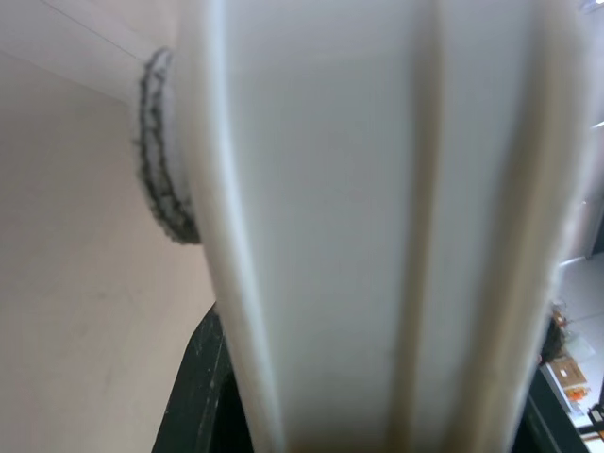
What's the depth of the spot at pixel (x=499, y=335) in this frame? (in meters) Round it. Return JSON.
=> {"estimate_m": 0.06}
I'd like to know the distance between the spot at pixel (x=499, y=335) and the spot at pixel (x=491, y=281). (in meters) Round it. Return JSON.
=> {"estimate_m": 0.01}
In three-dimensional space, how far apart are the spot at pixel (x=323, y=60) and the spot at pixel (x=509, y=371)? (in meters) Round it. Return JSON.
=> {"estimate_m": 0.06}
Depth reading at the spot at pixel (x=261, y=177)? (in meters) Round it. Return JSON.
=> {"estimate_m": 0.06}
Where along the depth axis is the spot at pixel (x=491, y=281), counting from the camera? (in meters) Round it. Return JSON.
=> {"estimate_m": 0.06}
